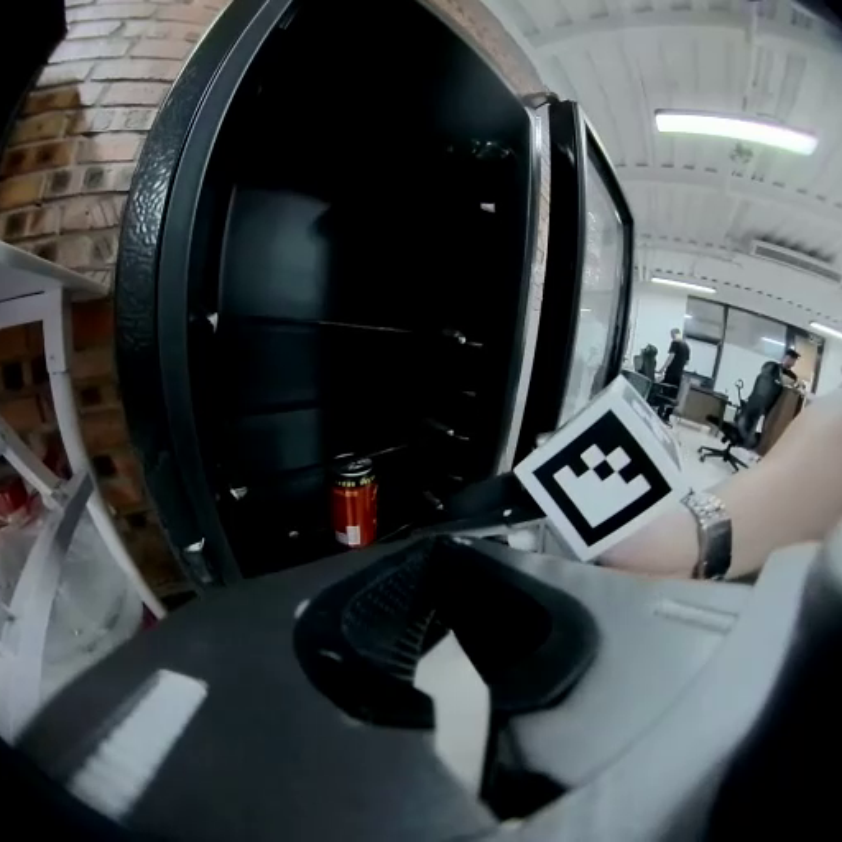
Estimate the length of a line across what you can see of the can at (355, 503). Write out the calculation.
Actual size ≈ 5.8 cm
Edges: (331, 503), (377, 503)
Size in the image = 377 − 331 = 46 px
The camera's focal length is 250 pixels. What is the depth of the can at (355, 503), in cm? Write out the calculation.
Distance = focal length × actual size ÷ size in the image = 250 × 5.8 ÷ 46 = 31.5 cm
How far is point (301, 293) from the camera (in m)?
0.378
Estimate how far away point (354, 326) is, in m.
0.460
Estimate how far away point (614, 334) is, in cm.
47.8
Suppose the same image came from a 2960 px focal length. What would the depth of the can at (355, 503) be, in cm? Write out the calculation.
Distance = focal length × actual size ÷ size in the image = 2960 × 5.8 ÷ 46 = 373.2 cm
